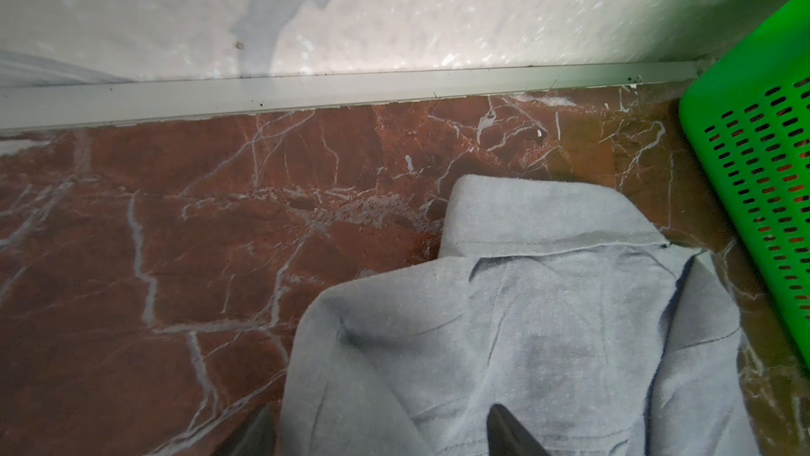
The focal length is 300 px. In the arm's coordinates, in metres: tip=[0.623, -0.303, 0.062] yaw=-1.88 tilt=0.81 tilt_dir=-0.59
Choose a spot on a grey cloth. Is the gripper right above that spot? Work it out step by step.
Grey cloth: at (574, 320)
Spot straight below the gripper: (351, 403)
Gap right in the image ≈ 0.108 m
Gap up in the image ≈ 0.034 m
Image right, in the arm's axes = (cos(yaw), sin(yaw)) = (cos(-1.88), sin(-1.88)) = (-0.304, -0.953)
Image up, in the arm's axes = (-sin(yaw), cos(yaw)) = (0.953, -0.304)
Move = gap right × image right + gap up × image up = 0.108 × (-0.304, -0.953) + 0.034 × (0.953, -0.304) = (0.000, -0.113) m
Target = tip + move = (0.623, -0.303) + (0.000, -0.113) = (0.623, -0.416) m
Length of the move = √(0.000² + (-0.113)²) = 0.113 m
Lined up (within 0.02 m)? 0.113 ≥ 0.02, so no
